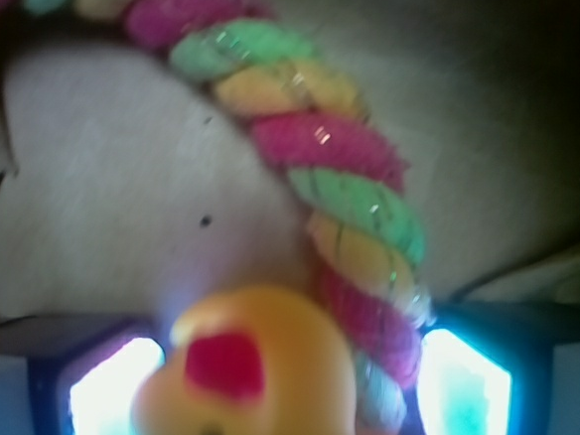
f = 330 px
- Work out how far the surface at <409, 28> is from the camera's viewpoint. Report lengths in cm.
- I'd say 6.6 cm.
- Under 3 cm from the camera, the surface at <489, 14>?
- no
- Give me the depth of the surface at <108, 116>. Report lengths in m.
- Depth: 0.067 m.
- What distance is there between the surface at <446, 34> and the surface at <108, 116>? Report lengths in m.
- It's about 0.073 m.
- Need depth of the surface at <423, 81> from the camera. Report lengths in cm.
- About 6.9 cm from the camera.
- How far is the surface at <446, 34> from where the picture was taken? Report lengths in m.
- 0.067 m.
